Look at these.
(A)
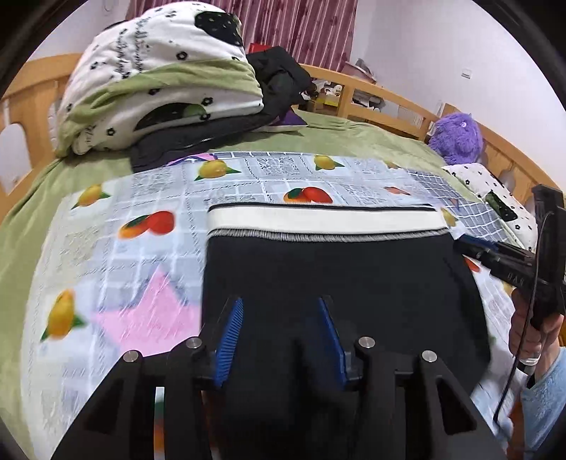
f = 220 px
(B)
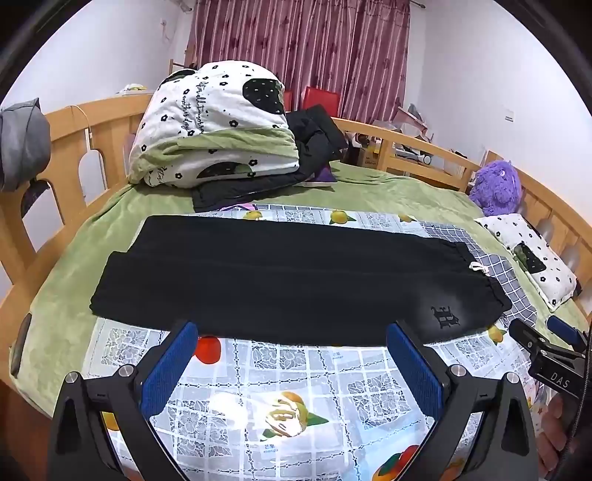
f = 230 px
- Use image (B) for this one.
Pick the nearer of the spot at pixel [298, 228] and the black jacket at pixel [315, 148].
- The spot at pixel [298, 228] is nearer the lens.
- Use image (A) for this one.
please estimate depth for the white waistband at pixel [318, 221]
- Roughly 217 millimetres from the viewpoint.
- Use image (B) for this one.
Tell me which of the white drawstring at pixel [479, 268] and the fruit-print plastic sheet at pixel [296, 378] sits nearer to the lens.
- Pretty sure it's the fruit-print plastic sheet.
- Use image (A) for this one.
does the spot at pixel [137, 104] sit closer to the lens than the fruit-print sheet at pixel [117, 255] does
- No
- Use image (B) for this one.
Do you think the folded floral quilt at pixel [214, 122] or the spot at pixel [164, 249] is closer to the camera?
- The spot at pixel [164, 249].
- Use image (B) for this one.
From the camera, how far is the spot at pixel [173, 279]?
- Its depth is about 377 millimetres.
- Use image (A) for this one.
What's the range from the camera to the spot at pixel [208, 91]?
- Its depth is about 382 millimetres.
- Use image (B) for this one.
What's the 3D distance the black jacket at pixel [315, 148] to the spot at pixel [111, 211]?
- 738 millimetres or so.
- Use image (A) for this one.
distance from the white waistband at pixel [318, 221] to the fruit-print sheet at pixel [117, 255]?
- ~241 millimetres
